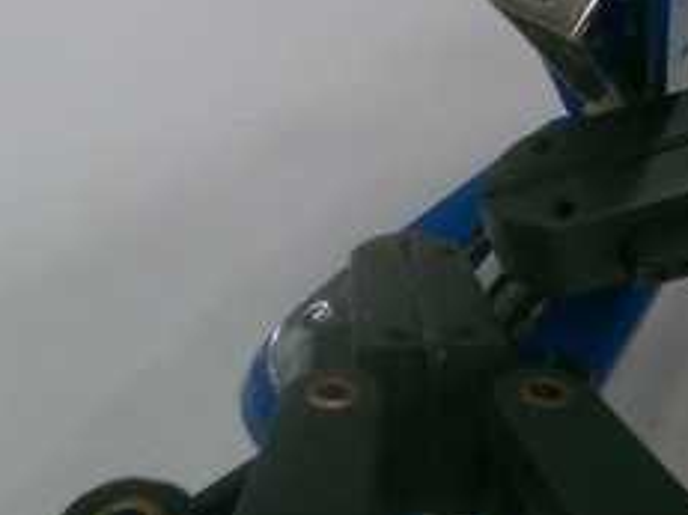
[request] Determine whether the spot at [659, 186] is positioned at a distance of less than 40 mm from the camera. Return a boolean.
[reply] False
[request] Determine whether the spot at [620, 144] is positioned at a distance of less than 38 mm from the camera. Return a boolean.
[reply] False
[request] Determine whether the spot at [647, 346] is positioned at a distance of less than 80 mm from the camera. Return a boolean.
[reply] False
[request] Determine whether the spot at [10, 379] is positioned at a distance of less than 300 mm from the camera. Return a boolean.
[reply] True
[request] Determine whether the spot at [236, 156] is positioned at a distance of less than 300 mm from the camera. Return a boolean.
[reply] True
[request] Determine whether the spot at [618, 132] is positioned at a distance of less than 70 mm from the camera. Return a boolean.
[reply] False
